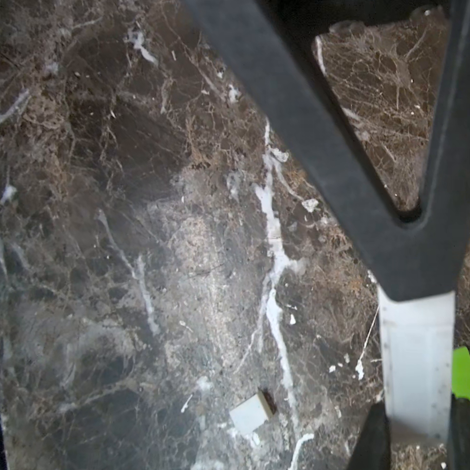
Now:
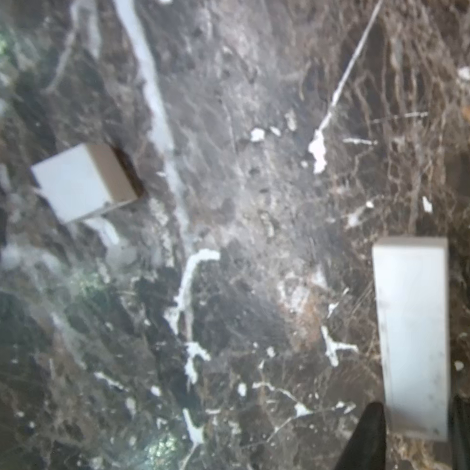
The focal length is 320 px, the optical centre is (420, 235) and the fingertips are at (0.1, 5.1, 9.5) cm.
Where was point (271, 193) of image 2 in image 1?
[339, 394]
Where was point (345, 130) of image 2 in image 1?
[370, 357]
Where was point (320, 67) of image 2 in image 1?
[358, 334]
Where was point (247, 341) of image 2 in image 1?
out of view
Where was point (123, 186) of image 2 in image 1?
[268, 410]
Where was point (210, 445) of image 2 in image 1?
out of view
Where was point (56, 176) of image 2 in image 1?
[240, 413]
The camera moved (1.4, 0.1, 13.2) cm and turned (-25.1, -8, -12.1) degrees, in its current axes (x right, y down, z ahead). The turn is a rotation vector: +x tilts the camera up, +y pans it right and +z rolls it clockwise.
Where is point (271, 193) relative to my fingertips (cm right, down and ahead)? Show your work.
In image 1: (339, 394)
Lens distortion: small
Without the rotation = (339, 394) rotated by (25.1, 8, 12.1) degrees = (377, 228)
Shift in x = 377 - 271 = 106 px
Pixels from centre = 377 - 420 = -43 px
Depth = (focal length * move right - pixels from centre * move ahead) / shift = (320 * 1.4 - (-43) * 13.2) / 106 = (448 - (-567.6)) / 106 = 1015.6 / 106 = 9.6 cm
Right of the camera = (x - centre x) * depth / focal length = (271 - 420) * 9.6 / 320 = -4.5 cm
Down from the camera = (y - centre y) * depth / focal length = (193 - 235) * 9.6 / 320 = -1.3 cm
From the fingertips = (right, down, depth) - fingertips = (-4.5, -1.3, 9.6) - (0.1, 5.1, 9.5) = (-4.6, -6.4, 0.1) cm
Between the fingers? no
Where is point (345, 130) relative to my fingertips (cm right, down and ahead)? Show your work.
In image 1: (370, 357)
Lens distortion: small, but non-square pixels can throw off triangulation
Depth by eye ~ 8.9 cm
Right of the camera ~ -2.1 cm
Down from the camera ~ -2.7 cm
From the fingertips = (right, down, depth) - fingertips = (-2.1, -2.7, 8.9) - (0.1, 5.1, 9.5) = (-2.2, -7.8, -0.6) cm
Between the fingers? no
